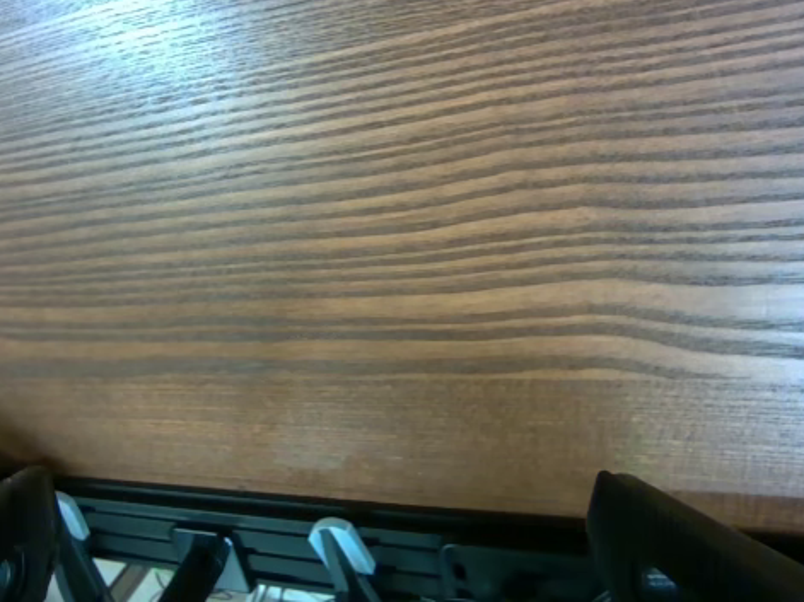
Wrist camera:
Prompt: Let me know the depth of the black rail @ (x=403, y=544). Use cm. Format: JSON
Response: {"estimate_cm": 29.6}

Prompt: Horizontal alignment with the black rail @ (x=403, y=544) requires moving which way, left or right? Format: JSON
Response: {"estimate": "right"}

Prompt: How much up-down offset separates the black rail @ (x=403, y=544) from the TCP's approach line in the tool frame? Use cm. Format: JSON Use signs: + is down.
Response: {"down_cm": 17.4}

